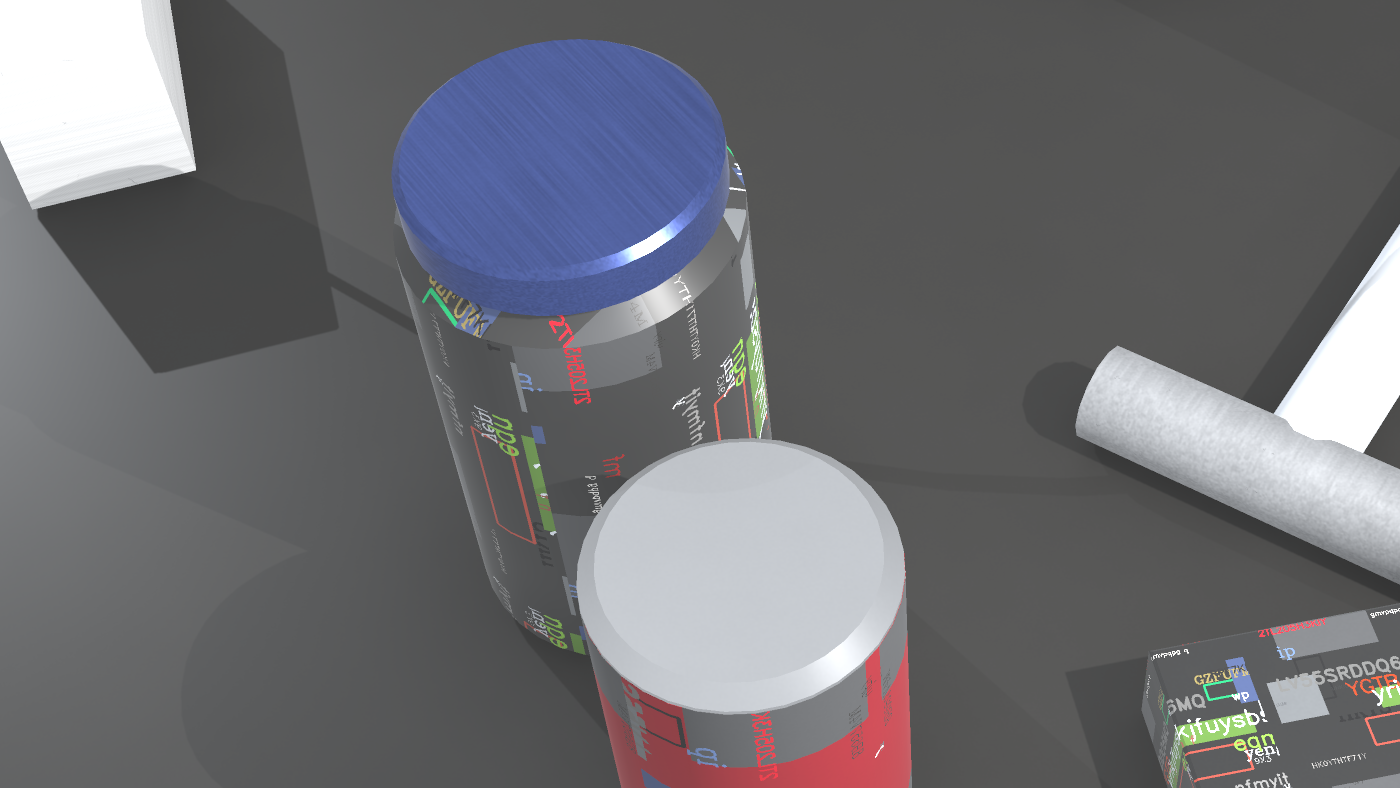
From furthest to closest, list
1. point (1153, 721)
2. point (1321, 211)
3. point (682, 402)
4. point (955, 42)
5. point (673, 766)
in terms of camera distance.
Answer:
point (955, 42) → point (1321, 211) → point (1153, 721) → point (682, 402) → point (673, 766)

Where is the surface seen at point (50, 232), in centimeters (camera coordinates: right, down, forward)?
(-20.0, -5.0, 69.5)

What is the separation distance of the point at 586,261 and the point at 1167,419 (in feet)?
0.619

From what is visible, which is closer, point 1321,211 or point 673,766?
point 673,766

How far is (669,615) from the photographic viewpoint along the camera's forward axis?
441 mm

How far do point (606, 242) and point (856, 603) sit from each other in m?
0.092

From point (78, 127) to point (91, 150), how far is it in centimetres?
1.0

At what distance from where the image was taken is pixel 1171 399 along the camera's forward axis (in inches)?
22.95

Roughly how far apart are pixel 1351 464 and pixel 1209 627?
54 mm

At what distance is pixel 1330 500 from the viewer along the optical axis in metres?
0.563

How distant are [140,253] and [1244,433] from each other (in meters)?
0.333

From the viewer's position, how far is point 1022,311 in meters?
0.641

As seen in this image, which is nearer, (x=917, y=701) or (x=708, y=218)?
(x=708, y=218)

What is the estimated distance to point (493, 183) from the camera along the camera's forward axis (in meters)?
0.481

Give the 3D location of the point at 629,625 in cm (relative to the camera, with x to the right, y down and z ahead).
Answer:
(-1.4, 4.5, 44.0)

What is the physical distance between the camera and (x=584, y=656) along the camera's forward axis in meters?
0.581

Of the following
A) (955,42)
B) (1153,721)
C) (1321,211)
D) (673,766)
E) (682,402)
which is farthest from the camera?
(955,42)

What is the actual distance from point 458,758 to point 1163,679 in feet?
0.575

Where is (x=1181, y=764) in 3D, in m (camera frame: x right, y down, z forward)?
(0.112, 0.086, 0.522)

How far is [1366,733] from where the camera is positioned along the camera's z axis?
1.691 ft

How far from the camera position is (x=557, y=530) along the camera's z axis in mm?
531

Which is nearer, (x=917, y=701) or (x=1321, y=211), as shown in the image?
(x=917, y=701)

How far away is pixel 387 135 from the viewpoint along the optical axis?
70.9 cm
